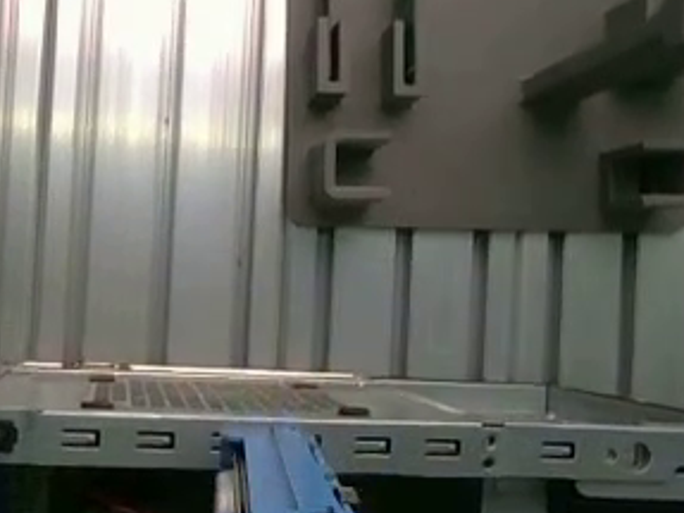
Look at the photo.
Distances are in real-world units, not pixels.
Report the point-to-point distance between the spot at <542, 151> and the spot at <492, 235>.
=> 48 mm
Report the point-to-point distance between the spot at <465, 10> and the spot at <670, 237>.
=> 158 mm
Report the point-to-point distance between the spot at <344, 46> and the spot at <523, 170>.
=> 109 mm
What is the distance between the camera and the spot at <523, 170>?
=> 483 mm
